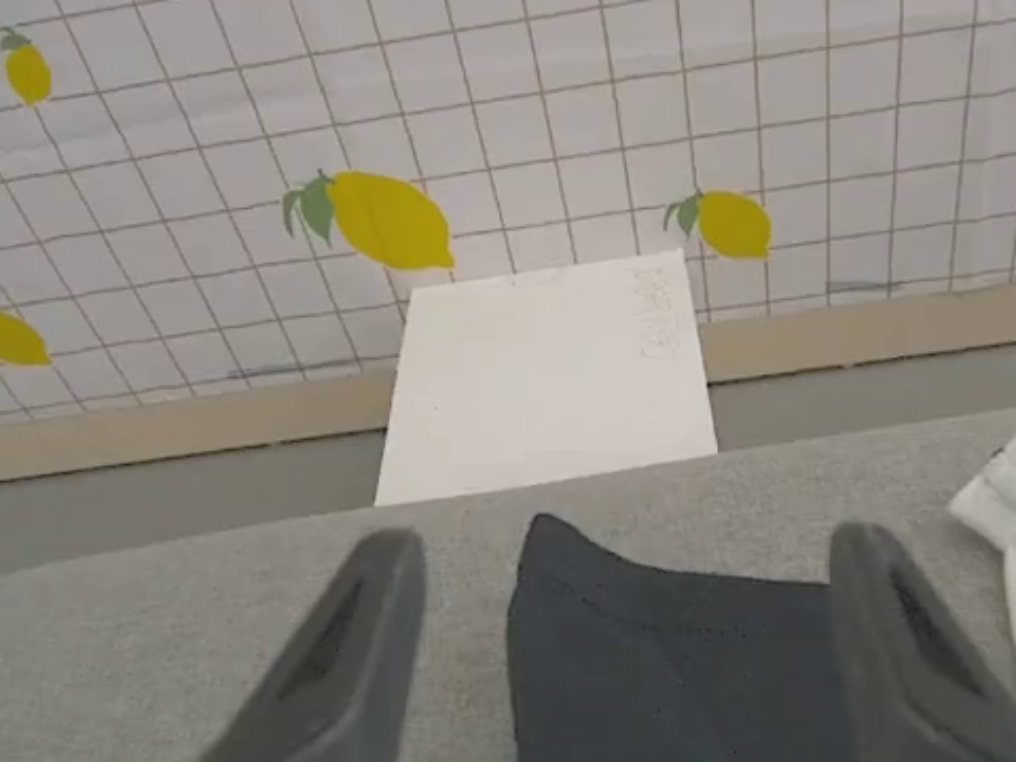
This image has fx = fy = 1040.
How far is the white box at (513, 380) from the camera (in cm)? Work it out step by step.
True size ≈ 22.5 cm
Opposite edges: (392, 398), (702, 353)
Apparent size = √((702 - 392)² + (398 - 353)²) = 313 px
Distance = focal length · true size / apparent size = 1040 · 22.5 / 313 = 74.8 cm
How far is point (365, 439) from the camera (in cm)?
94.2
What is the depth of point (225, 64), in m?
0.708
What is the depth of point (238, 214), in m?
0.787
